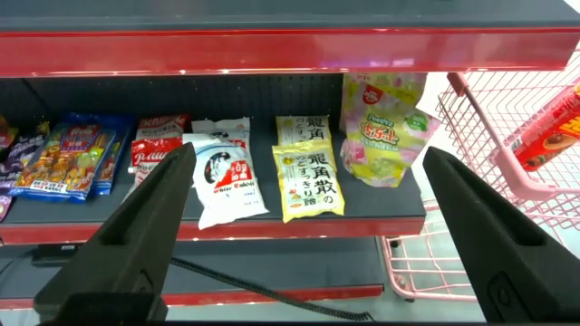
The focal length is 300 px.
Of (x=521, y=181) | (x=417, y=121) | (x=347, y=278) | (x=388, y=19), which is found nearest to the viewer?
(x=388, y=19)

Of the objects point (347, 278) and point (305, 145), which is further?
point (347, 278)

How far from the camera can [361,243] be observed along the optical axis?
95.7 centimetres

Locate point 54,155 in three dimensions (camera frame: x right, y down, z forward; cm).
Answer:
(-52.2, -2.8, 64.7)

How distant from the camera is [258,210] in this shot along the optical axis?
58.5 centimetres

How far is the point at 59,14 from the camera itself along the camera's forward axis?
0.873ft

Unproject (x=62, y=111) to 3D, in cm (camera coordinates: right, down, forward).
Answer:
(-55.7, -13.7, 71.5)

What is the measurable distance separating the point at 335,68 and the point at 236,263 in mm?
778

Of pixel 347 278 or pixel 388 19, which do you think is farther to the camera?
pixel 347 278

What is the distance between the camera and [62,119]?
706mm

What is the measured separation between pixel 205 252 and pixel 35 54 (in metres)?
0.771

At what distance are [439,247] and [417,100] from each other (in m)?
0.672

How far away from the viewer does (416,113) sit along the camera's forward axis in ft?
1.756

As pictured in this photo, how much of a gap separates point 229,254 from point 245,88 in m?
0.528

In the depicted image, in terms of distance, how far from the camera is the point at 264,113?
74.7 cm

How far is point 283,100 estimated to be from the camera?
2.347 ft

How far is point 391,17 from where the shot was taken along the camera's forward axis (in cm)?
26.2
